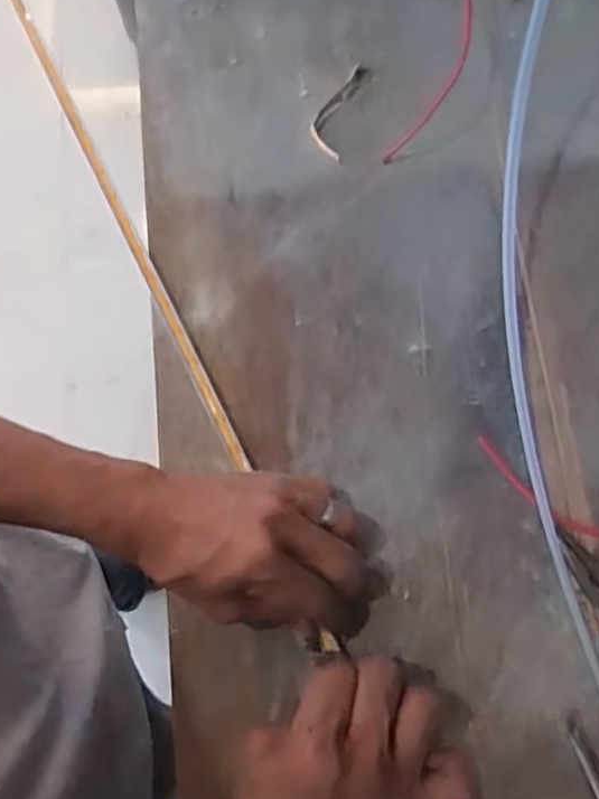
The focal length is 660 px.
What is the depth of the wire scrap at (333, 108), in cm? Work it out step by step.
Opposite edges: (360, 63), (329, 158)
Actual span ≈ 7.3 cm
Apparent span = √((360 - 329)² + (158 - 63)²) = 100 px
Depth = focal length × actual span / apparent span = 660 × 7.3 / 100 = 48.2 cm
